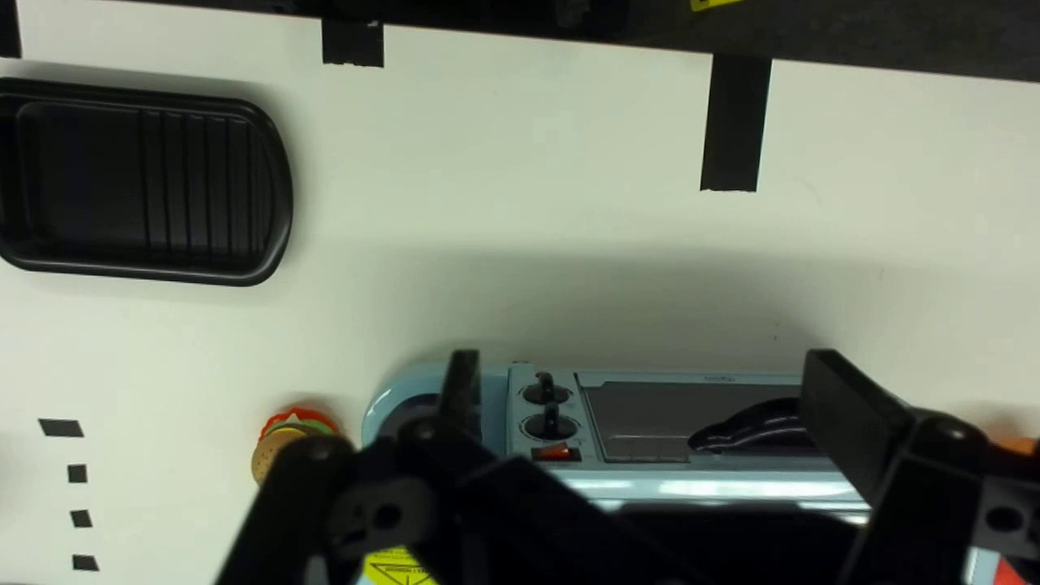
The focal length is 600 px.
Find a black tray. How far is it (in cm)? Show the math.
Location: (81, 179)
Endpoints: (136, 277), (150, 92)
Apparent size = sqrt((150 - 136)^2 + (277 - 92)^2) = 186 px
Actual size ≈ 15.2 cm
Distance from the camera = focal length * actual size / apparent size = 600 * 15.2 / 186 = 49.0 cm
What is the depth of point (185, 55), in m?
0.482
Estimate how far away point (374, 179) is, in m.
0.510
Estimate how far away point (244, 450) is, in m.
0.573
